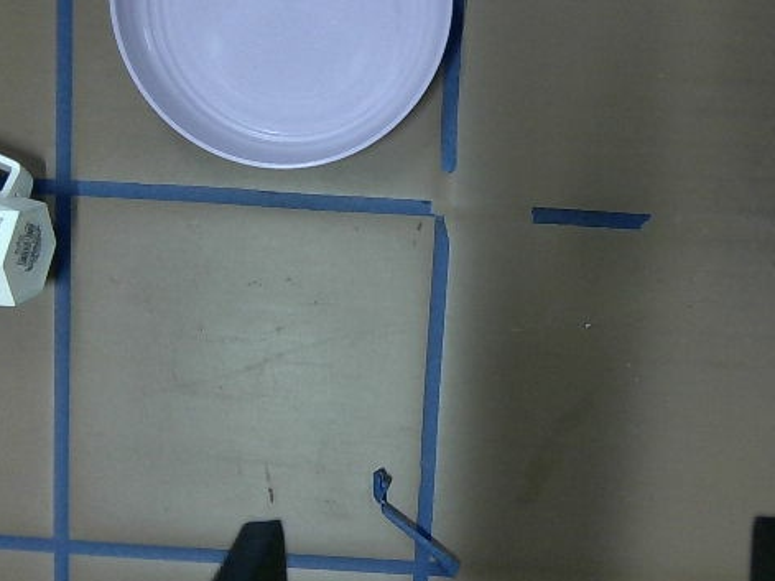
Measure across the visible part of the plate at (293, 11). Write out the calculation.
Actual size ≈ 19.9 cm
Edges: (111, 11), (451, 11)
Apparent size = 451 − 111 = 340 px
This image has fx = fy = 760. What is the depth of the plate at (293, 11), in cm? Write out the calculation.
Distance = focal length × actual size ÷ apparent size = 760 × 19.9 ÷ 340 = 44.5 cm
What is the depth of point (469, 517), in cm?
50.4
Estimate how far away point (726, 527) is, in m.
0.504
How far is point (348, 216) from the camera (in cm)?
48.1
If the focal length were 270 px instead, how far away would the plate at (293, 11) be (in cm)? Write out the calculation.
Distance = focal length × actual size ÷ apparent size = 270 × 19.9 ÷ 340 = 15.8 cm
